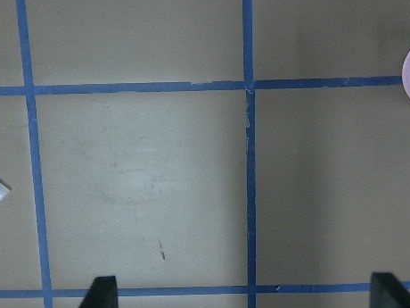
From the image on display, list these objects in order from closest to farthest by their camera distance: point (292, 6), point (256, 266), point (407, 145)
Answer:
point (292, 6), point (407, 145), point (256, 266)

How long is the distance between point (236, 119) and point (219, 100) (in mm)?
29

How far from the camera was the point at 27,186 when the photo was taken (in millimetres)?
473

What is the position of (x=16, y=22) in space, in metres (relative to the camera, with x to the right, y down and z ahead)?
(-0.201, -0.140, 0.437)

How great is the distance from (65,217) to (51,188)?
0.04 meters

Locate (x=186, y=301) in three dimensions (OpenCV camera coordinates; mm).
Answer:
(-22, 174, 499)

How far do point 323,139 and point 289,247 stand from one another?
131 millimetres

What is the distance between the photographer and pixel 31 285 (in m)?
0.50

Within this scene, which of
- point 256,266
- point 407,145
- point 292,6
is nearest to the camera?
point 292,6

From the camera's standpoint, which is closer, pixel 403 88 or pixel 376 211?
pixel 403 88

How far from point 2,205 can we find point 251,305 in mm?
312

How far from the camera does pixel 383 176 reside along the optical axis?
1.524ft

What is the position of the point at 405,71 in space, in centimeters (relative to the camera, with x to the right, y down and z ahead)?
(21.3, -8.8, 43.1)

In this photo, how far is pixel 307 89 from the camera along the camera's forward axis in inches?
17.57

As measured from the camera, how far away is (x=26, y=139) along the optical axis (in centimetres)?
46.2

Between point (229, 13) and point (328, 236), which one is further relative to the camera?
point (328, 236)

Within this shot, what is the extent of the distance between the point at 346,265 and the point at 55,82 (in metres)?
0.39

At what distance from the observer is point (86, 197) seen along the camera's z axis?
0.47 m

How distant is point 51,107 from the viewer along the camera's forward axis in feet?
1.49

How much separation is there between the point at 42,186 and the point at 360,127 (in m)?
0.36

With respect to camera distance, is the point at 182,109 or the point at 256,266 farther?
the point at 256,266

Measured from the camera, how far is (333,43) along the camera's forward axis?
1.430 ft

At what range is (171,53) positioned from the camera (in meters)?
0.44
